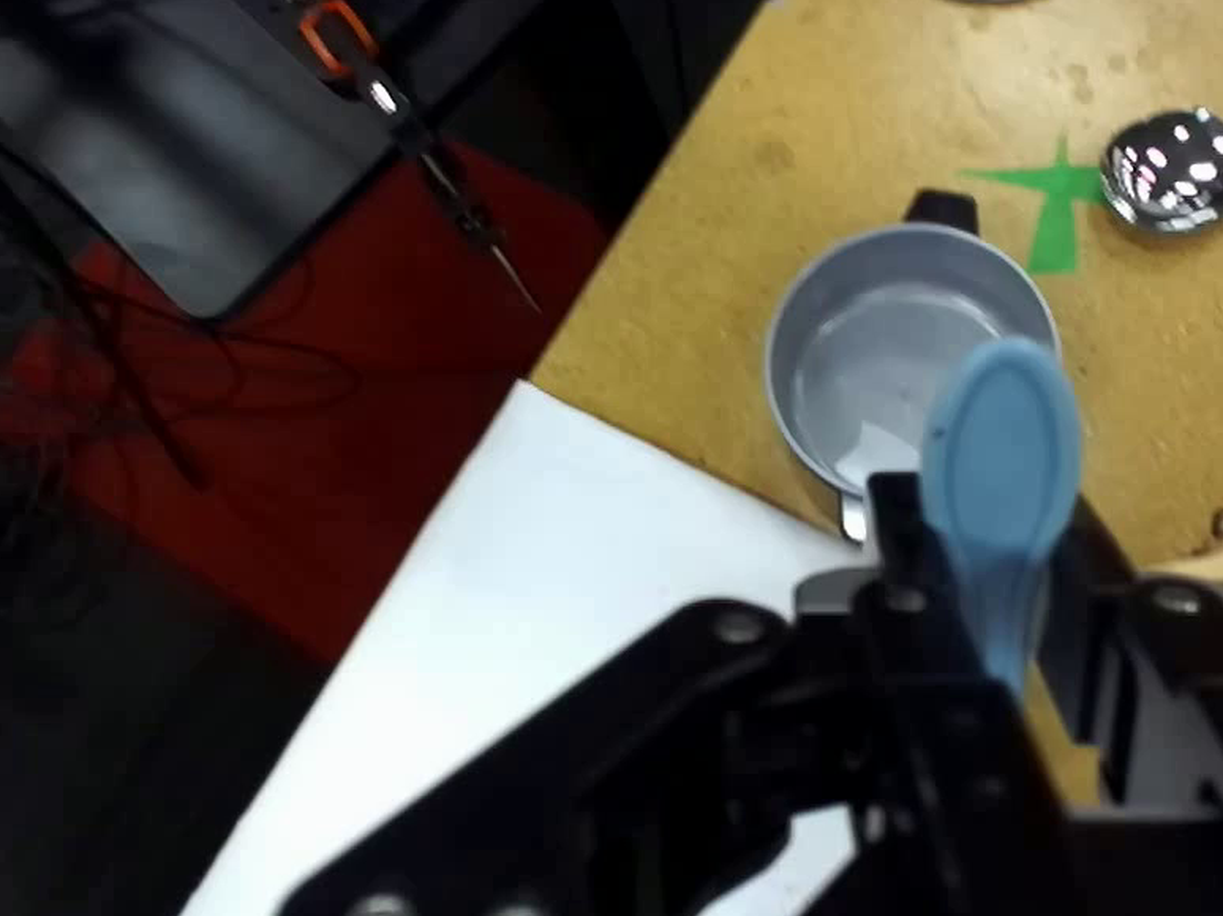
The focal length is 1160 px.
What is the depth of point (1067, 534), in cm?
14.9
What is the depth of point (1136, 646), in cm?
12.0
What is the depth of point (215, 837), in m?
1.198
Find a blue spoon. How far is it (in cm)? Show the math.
Position in the image: (999, 457)
Edge pixels: (920, 494), (1067, 525)
Size in pixels = √((1067 − 920)² + (525 − 494)²) = 150 px
Actual size ≈ 1.9 cm
Distance = focal length × actual size ÷ size in pixels = 1160 × 1.9 ÷ 150 = 14.7 cm
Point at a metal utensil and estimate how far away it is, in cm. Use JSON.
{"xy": [1174, 160], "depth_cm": 52.9}
